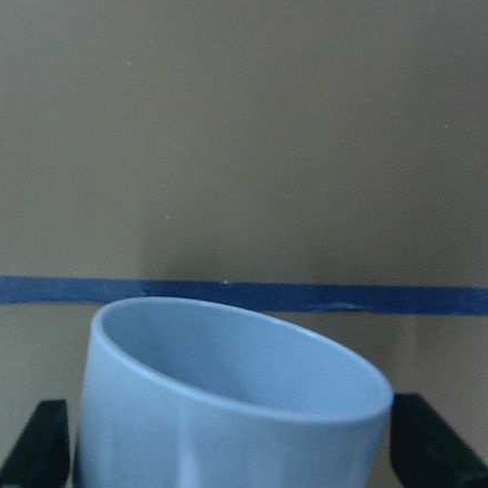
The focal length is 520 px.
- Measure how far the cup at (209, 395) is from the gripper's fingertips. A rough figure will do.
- I'd put it at 5 centimetres.
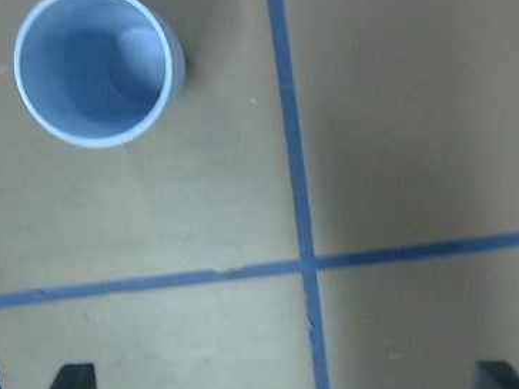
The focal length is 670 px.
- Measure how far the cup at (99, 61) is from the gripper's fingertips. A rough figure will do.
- I'd put it at 30 centimetres.
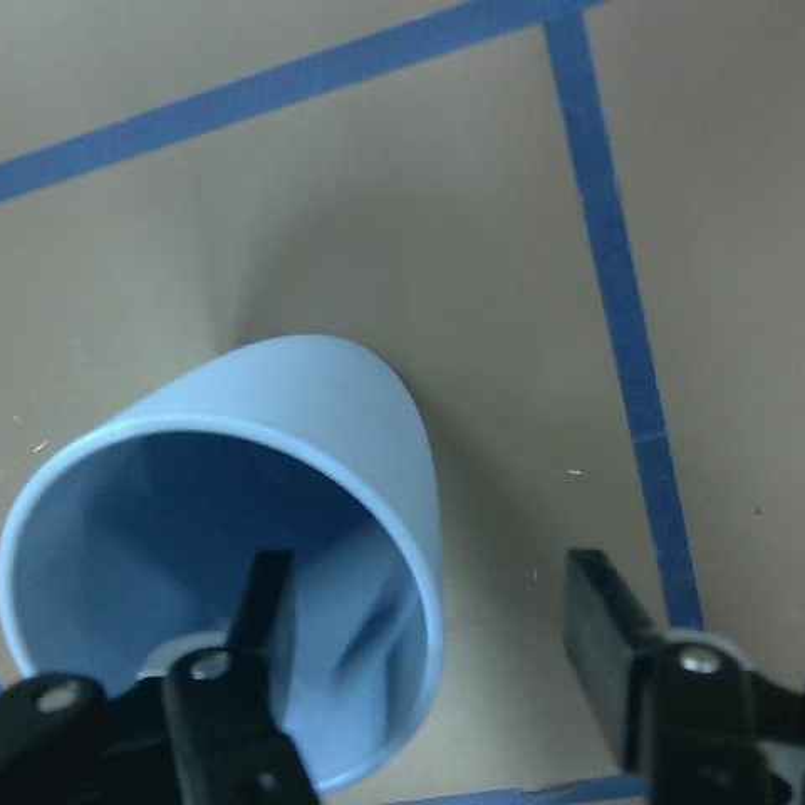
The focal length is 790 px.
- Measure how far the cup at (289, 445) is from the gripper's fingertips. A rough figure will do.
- I'd put it at 5 centimetres.
